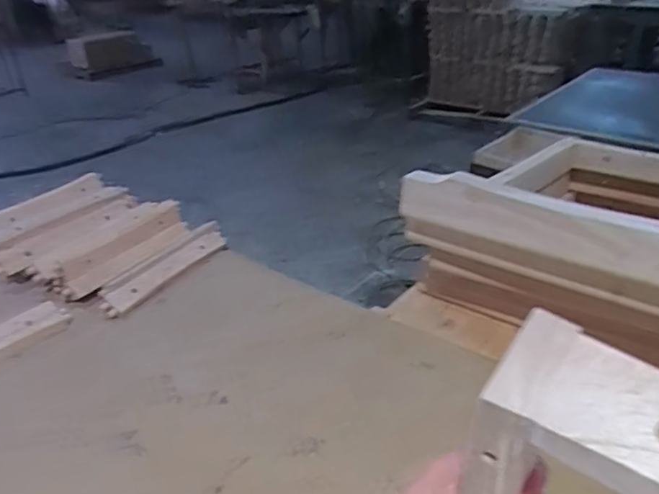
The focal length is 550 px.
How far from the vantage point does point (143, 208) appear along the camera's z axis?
3.284ft

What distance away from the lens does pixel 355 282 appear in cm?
228.0

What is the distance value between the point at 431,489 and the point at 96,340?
24.45 inches

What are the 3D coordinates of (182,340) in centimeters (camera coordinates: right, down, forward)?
(-21.0, 13.4, 77.0)

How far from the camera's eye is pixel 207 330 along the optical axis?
31.34 inches

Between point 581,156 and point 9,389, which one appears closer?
point 9,389

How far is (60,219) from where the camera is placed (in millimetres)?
973

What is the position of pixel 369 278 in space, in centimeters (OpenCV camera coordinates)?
(16.5, 13.0, 229.3)

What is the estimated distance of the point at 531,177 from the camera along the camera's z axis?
0.78 m

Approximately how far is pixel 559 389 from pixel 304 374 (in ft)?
1.69

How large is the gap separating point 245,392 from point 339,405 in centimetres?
12.4

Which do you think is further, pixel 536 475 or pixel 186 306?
pixel 186 306

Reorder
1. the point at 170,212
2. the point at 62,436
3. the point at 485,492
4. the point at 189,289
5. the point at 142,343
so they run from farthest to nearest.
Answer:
1. the point at 170,212
2. the point at 189,289
3. the point at 142,343
4. the point at 62,436
5. the point at 485,492

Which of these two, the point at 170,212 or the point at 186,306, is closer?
the point at 186,306

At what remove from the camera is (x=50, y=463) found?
2.030 feet

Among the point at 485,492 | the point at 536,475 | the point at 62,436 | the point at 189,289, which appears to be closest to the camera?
the point at 485,492

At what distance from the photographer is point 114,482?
60.1cm

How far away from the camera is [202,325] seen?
806 mm

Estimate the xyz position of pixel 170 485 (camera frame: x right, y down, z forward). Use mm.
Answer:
(-175, 262, 591)

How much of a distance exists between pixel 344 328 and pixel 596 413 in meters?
0.58

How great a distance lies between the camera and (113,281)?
0.86 meters

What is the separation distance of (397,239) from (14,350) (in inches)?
73.64

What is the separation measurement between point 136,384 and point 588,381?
0.61 m
